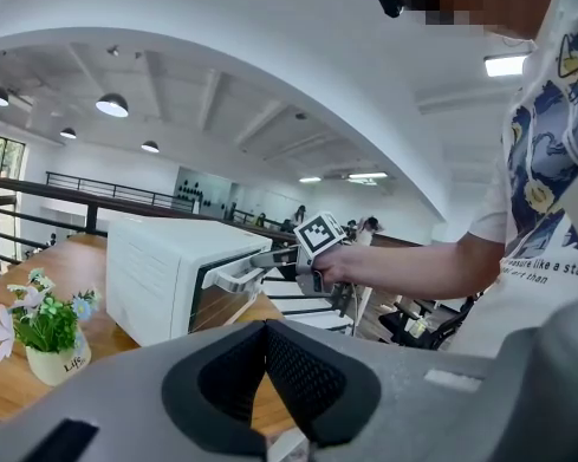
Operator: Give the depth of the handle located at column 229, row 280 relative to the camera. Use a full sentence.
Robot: The depth of the handle located at column 229, row 280 is 0.3 meters.
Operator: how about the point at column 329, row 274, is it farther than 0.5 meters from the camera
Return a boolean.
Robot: false
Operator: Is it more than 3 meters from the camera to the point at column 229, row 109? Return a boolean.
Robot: true
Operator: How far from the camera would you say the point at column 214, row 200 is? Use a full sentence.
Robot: The camera is separated from the point at column 214, row 200 by 6.0 meters.
